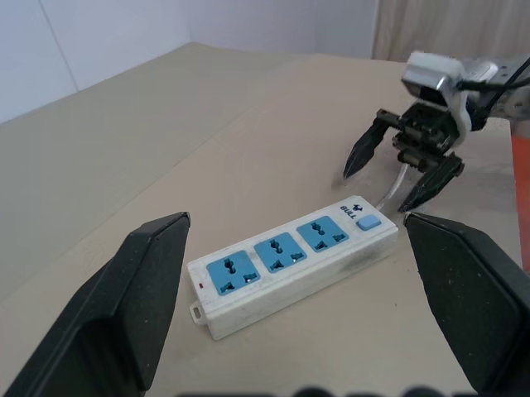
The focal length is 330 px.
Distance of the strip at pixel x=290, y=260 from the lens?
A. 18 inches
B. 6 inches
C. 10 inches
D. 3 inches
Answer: C
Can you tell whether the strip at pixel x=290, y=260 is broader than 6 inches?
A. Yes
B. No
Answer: B
